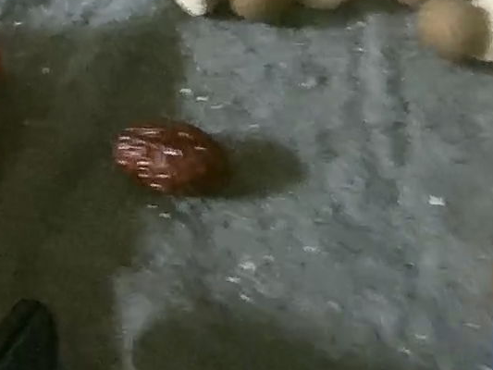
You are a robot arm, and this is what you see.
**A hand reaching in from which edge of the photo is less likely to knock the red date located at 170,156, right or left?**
right

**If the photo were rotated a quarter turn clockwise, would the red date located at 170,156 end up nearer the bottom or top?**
top

